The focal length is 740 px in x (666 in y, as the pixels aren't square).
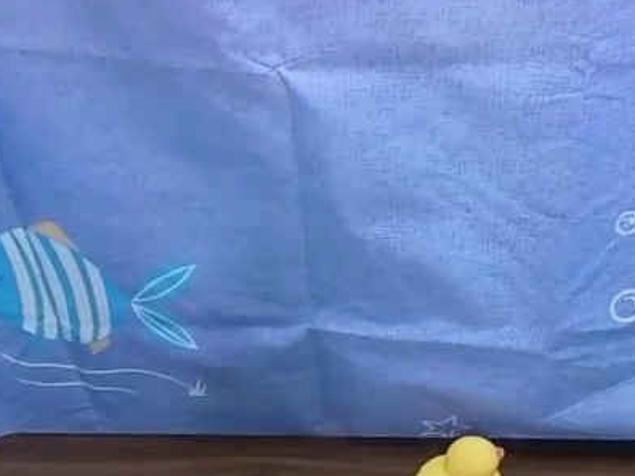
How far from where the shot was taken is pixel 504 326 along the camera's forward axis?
2.032ft

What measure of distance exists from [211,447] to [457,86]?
47.4cm

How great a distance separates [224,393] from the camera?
723mm

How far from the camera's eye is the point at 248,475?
2.369ft

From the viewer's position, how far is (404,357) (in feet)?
2.168

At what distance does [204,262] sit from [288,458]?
0.257 m

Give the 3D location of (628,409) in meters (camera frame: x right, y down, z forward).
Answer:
(0.294, 0.177, 0.658)

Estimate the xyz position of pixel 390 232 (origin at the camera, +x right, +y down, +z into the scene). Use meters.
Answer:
(0.059, -0.004, 0.597)

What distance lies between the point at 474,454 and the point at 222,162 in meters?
0.350

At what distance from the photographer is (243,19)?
535mm

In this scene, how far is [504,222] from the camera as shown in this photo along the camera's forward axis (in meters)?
0.581

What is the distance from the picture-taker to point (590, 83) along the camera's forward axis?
0.522 m

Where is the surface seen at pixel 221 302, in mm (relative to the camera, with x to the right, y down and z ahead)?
(-82, 64, 665)

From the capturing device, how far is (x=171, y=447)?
78.0 centimetres

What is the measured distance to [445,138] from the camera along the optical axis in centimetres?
56.7

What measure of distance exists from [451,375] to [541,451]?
0.162 metres
